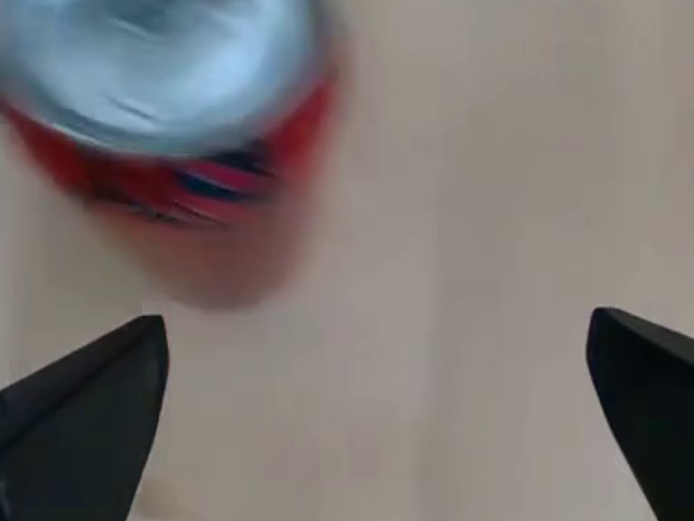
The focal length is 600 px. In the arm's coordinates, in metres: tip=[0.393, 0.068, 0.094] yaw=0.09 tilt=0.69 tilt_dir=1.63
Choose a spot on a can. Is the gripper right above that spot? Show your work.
Can: pixel (174, 122)
Going straight down, the gripper lands at: (345, 397)
Gap right in the picture ≈ -0.038 m
Gap up in the picture ≈ 0.042 m
Picture right, in the arm's axes = (cos(yaw), sin(yaw)) = (cos(0.09), sin(0.09)) = (0.996, 0.090)
Picture up, in the arm's axes = (-sin(yaw), cos(yaw)) = (-0.090, 0.996)
Move = gap right * picture right + gap up * picture up = -0.038 * (0.996, 0.090) + 0.042 * (-0.090, 0.996) = (-0.042, 0.038) m
Target = tip + move = (0.393, 0.068) + (-0.042, 0.038) = (0.351, 0.106) m
Distance to move = sqrt((-0.042)^2 + 0.038^2) = 0.057 m
Lined up (within 0.02 m)? 0.057 >= 0.02, so no
